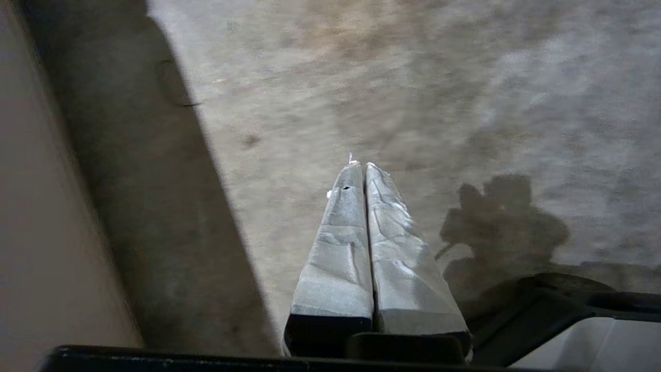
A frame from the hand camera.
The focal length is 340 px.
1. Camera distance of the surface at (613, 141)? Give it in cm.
53.6 cm
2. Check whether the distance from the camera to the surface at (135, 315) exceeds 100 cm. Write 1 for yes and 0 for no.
0
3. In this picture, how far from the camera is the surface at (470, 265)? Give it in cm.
55.9 cm
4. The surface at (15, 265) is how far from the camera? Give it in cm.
32.5 cm
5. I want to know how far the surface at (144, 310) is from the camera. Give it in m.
0.588 m
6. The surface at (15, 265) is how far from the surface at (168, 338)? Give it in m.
0.325 m
